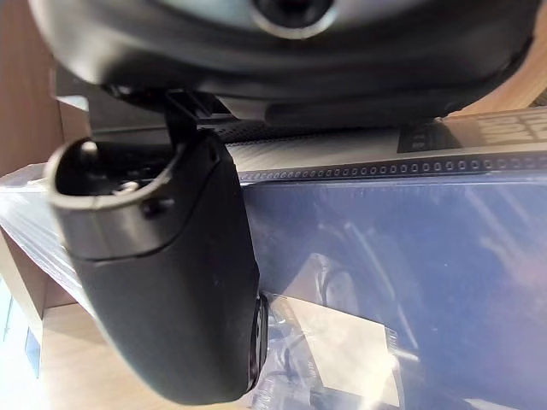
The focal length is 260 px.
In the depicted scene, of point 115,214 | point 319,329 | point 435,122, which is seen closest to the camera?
point 115,214

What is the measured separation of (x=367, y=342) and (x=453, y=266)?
0.166ft

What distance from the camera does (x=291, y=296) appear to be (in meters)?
0.104

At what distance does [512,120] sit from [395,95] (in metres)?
0.057

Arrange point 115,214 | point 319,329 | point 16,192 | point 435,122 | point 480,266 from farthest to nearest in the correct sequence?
1. point 16,192
2. point 319,329
3. point 435,122
4. point 480,266
5. point 115,214

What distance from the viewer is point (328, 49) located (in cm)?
4.1

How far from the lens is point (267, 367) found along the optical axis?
0.146 metres

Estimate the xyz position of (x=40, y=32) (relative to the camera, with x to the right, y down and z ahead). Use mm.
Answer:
(-318, -235, 336)

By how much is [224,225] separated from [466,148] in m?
0.067

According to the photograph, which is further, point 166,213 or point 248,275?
point 248,275

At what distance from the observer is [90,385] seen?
39.7 cm

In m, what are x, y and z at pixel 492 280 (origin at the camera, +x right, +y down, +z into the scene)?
(0.056, 0.019, 0.068)

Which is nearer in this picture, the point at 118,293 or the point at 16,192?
the point at 118,293

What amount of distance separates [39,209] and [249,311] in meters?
0.130

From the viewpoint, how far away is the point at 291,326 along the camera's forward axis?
0.115 metres

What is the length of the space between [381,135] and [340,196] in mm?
38

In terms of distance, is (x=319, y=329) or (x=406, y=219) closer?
(x=406, y=219)

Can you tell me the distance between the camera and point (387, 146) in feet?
0.280

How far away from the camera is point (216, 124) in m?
0.099

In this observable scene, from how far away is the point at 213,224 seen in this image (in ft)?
0.202

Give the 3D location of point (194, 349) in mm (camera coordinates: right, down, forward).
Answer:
(-21, 35, 64)

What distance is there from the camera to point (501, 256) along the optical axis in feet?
0.209
